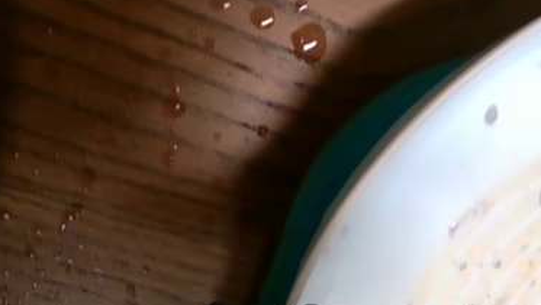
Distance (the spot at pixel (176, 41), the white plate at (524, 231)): 0.09 m
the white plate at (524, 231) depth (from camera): 0.11 m
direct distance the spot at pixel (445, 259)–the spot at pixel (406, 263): 0.01 m
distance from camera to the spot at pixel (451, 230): 0.10 m
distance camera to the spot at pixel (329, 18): 0.11 m
